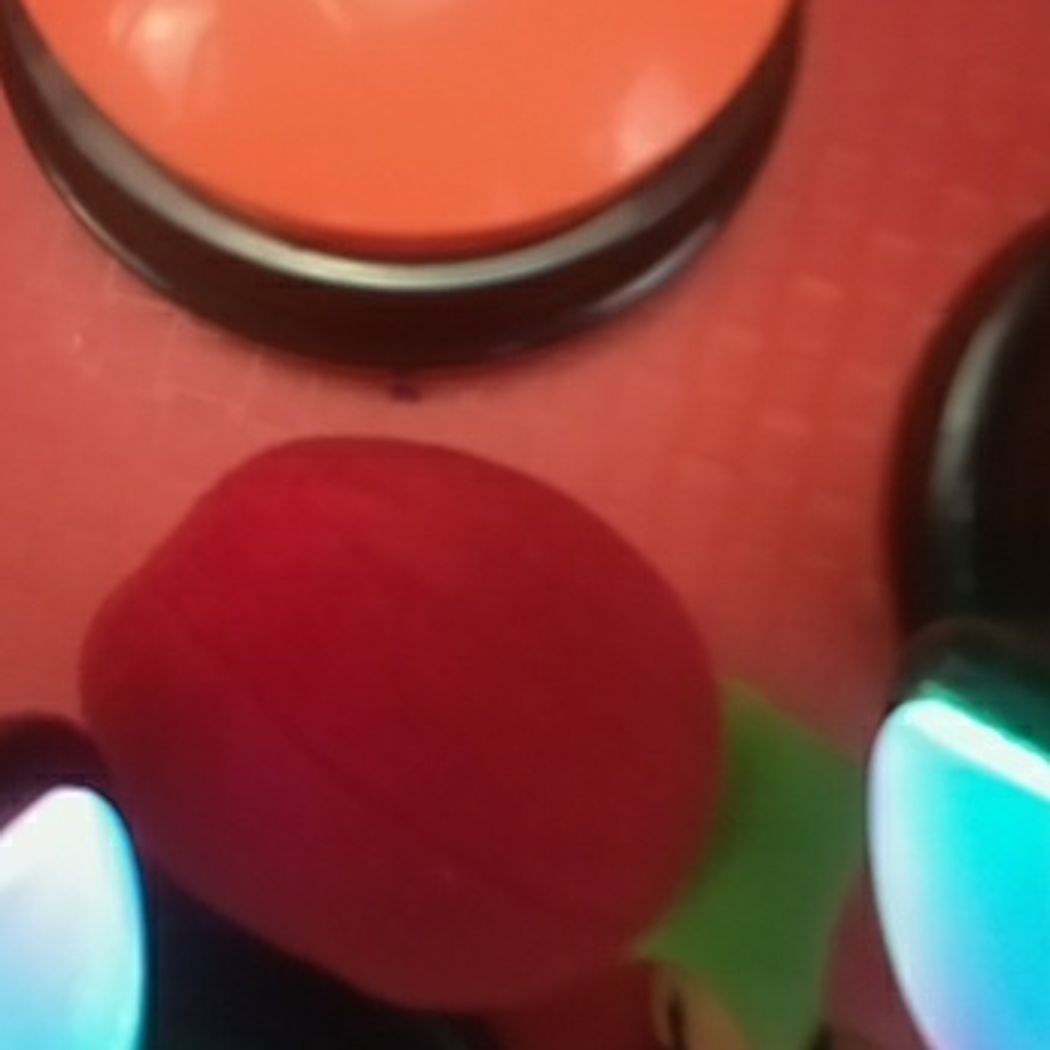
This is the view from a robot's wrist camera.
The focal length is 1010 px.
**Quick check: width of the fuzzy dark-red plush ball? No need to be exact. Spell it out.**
Fifty millimetres

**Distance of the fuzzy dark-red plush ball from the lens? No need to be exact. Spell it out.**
Seventy-two millimetres

